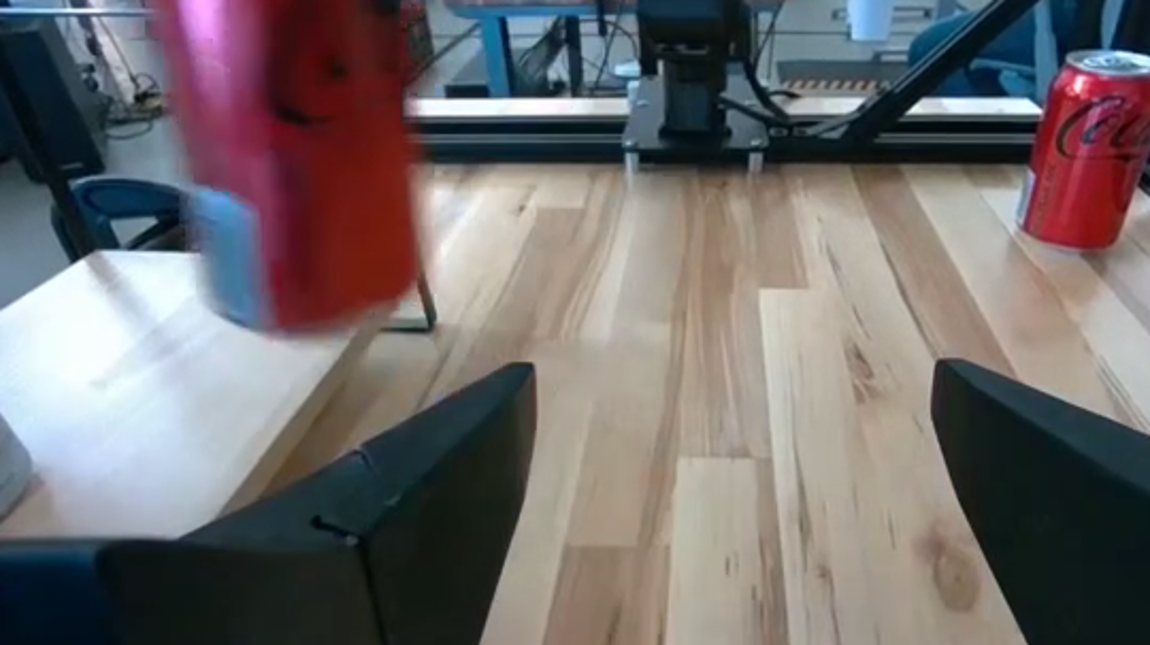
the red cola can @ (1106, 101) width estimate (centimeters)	7
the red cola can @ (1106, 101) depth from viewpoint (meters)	0.42
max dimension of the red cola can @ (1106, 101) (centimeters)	13
